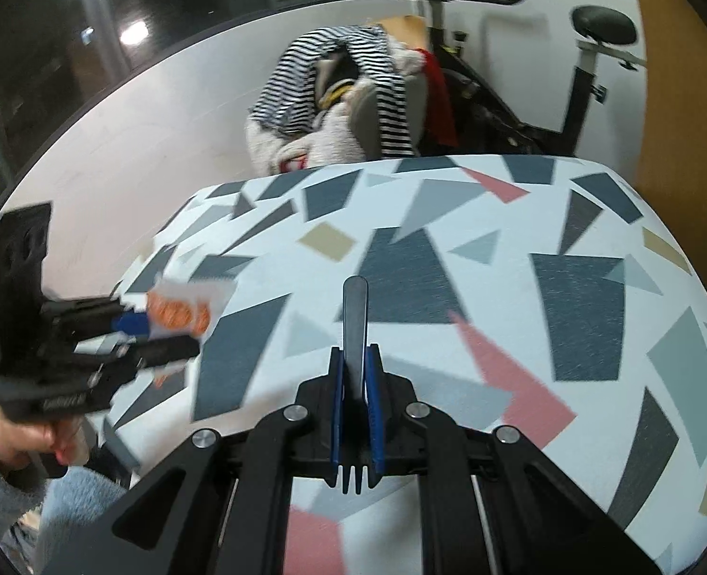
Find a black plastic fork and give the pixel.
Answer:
(355, 317)

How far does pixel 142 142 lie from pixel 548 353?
50.22 inches

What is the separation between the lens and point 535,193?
1.053 feet

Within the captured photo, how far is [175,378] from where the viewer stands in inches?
10.47

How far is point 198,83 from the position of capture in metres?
0.779

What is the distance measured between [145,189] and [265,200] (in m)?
0.799

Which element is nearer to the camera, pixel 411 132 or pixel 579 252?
pixel 579 252

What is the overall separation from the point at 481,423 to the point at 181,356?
0.195 meters

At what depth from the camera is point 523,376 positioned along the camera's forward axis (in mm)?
180

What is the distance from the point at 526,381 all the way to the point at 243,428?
22.4 centimetres

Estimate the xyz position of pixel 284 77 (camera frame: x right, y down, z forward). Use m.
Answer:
(-0.222, -0.676, 0.745)

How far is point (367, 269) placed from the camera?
303 millimetres

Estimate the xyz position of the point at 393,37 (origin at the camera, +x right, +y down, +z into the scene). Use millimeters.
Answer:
(120, -745, 628)

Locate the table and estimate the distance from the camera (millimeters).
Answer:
[566, 313], 200 millimeters

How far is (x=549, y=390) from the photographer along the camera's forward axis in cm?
16.4

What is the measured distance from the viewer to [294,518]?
5.94 inches

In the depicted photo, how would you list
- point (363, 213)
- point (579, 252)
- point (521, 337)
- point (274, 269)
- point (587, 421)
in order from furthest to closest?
1. point (363, 213)
2. point (274, 269)
3. point (579, 252)
4. point (521, 337)
5. point (587, 421)

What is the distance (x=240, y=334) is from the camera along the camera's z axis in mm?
287

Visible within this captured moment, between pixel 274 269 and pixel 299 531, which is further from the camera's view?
pixel 274 269
